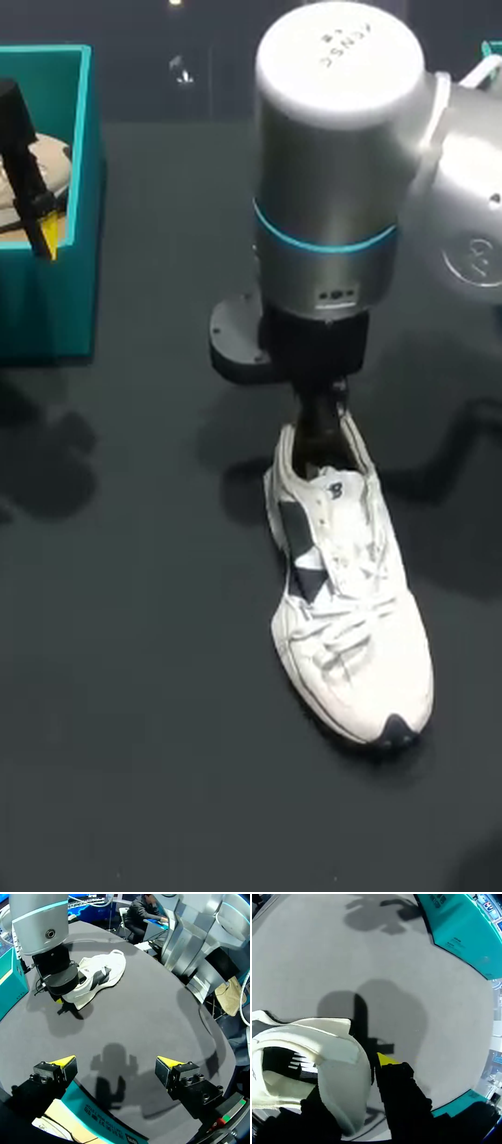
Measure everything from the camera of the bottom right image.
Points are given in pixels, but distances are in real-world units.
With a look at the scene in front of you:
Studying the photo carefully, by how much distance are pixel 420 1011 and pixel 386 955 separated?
10.4cm

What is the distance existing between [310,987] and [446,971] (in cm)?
24.7

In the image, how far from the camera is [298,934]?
11.9 cm

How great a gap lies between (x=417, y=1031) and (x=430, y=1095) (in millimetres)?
171

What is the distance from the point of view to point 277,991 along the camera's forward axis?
12.2 cm

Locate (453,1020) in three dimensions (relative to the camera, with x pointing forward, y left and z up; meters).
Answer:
(0.185, -0.156, -0.004)

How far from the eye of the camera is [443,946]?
0.167 meters

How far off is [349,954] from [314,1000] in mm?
86

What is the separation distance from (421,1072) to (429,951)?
22.9 cm

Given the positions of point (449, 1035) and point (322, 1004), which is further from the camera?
point (449, 1035)

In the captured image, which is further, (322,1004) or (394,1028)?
(394,1028)

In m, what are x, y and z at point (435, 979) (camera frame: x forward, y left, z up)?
(0.171, -0.107, 0.070)

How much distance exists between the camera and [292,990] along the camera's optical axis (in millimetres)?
128

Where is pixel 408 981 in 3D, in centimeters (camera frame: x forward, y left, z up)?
(16.1, -5.0, 5.8)

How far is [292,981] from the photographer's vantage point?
0.127 m

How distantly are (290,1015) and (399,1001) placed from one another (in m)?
0.167

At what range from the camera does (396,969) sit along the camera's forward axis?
157 millimetres

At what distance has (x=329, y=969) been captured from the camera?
13.8cm

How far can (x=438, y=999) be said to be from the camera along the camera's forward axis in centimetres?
17.4

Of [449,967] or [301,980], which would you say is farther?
[449,967]

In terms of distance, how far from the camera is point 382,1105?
0.547ft
